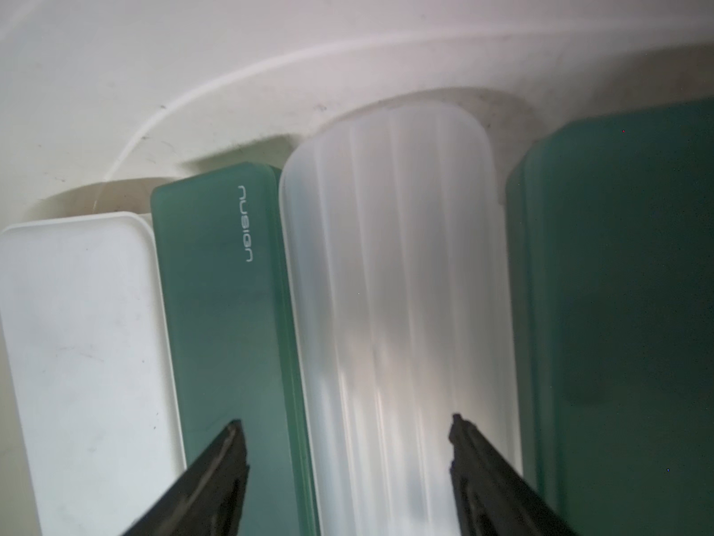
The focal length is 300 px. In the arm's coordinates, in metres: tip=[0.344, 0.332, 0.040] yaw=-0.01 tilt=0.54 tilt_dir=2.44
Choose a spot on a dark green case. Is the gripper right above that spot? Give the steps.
Dark green case: at (229, 301)
Going straight down, the gripper lands at: (376, 389)
Error right in the picture: about -0.063 m
Error up in the picture: about 0.031 m
Picture right, in the arm's axes = (cos(yaw), sin(yaw)) = (cos(-0.01), sin(-0.01)) = (1.000, -0.010)
Picture up, in the arm's axes = (-sin(yaw), cos(yaw)) = (0.010, 1.000)
Move = error right * picture right + error up * picture up = -0.063 * (1.000, -0.010) + 0.031 * (0.010, 1.000) = (-0.063, 0.032) m
Target = tip + move = (0.344, 0.332) + (-0.063, 0.032) = (0.281, 0.364) m
Length of the move = sqrt((-0.063)^2 + 0.032^2) = 0.071 m
Lined up (within 0.02 m)? 0.071 >= 0.02, so no
